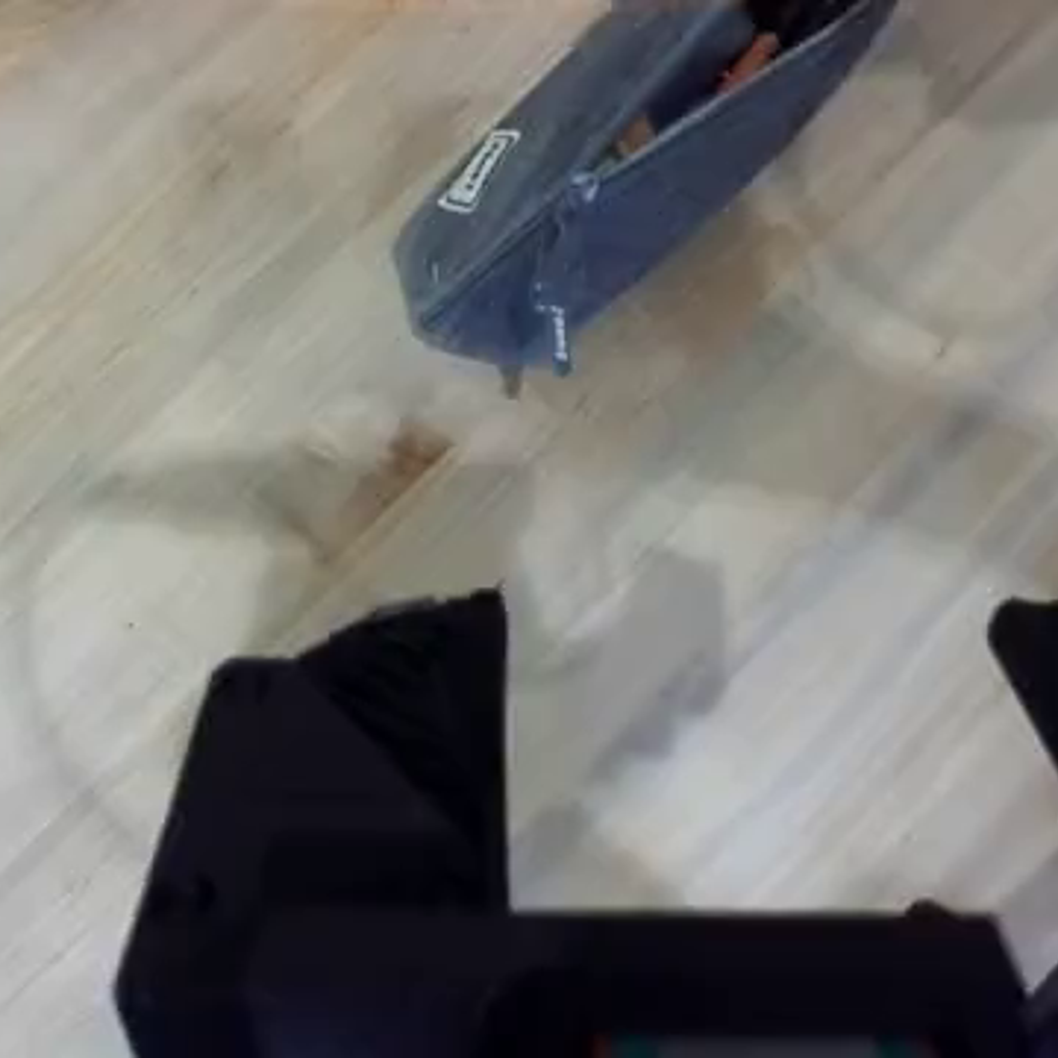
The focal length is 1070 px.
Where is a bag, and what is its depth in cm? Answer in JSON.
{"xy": [606, 177], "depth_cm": 36.2}
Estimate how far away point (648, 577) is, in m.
0.461
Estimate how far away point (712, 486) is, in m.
0.466
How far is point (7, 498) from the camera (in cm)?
41.9
